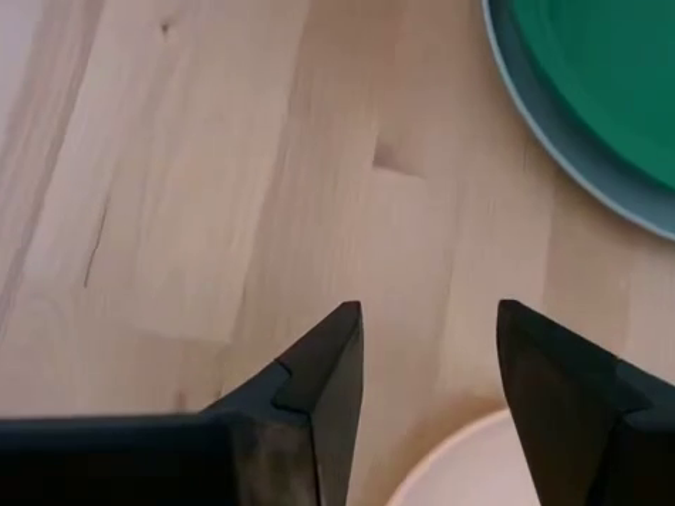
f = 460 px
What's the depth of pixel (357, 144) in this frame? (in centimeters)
around 22.0 centimetres
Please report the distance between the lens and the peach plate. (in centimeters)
around 19.9 centimetres
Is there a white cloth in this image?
no
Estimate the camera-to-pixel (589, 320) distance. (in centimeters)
around 21.2 centimetres
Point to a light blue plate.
(597, 184)
